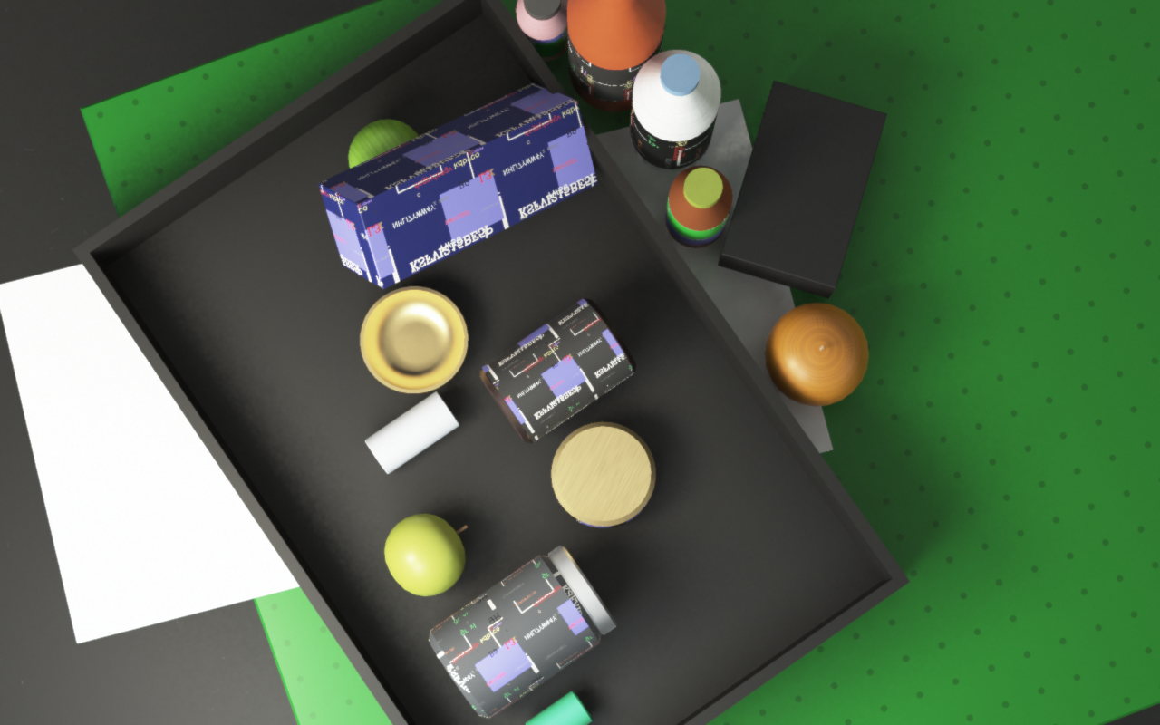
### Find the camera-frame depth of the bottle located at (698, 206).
1.89 m

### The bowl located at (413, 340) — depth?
2.01 m

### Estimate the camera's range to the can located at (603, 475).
1.96 m

